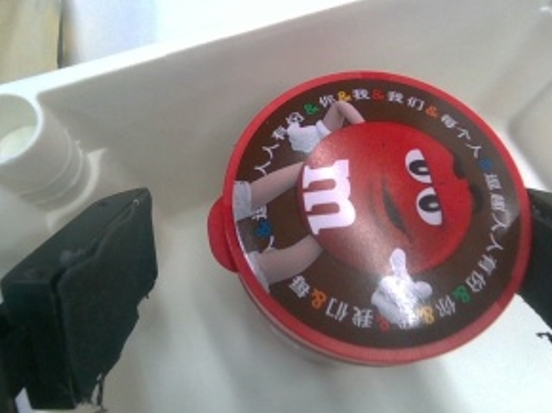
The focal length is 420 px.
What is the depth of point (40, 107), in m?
0.09
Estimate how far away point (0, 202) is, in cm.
8.2
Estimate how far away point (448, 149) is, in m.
0.09
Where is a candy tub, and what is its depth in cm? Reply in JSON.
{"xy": [375, 217], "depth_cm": 8.2}
